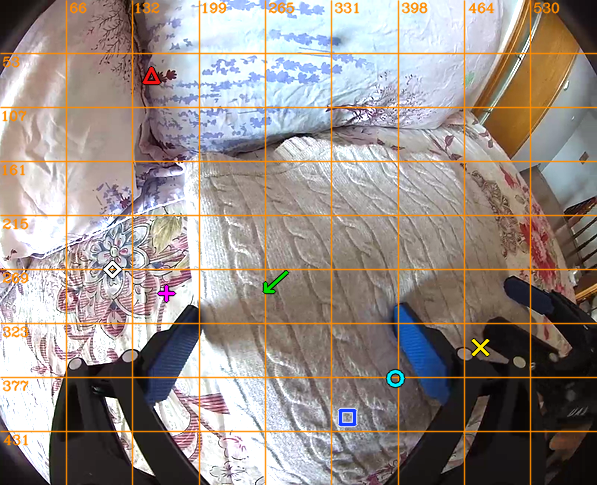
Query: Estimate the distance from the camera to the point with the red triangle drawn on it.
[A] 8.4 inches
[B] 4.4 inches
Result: [B] 4.4 inches
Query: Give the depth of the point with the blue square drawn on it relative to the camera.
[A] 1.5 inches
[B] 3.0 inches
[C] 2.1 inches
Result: [B] 3.0 inches
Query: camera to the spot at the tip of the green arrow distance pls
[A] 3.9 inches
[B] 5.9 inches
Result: [A] 3.9 inches
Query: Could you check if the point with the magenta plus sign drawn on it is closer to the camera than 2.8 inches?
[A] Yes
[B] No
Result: [B] No
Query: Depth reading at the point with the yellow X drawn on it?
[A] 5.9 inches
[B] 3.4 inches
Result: [B] 3.4 inches
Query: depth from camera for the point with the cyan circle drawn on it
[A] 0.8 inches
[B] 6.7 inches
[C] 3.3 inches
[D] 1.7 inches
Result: [C] 3.3 inches
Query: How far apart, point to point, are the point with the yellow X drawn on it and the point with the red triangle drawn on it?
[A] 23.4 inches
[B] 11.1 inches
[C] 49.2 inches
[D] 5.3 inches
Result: [B] 11.1 inches
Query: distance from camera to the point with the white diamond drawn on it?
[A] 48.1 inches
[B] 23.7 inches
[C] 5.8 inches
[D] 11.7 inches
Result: [C] 5.8 inches
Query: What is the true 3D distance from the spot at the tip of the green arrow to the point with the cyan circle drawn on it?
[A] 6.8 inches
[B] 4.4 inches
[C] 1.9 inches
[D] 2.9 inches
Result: [D] 2.9 inches
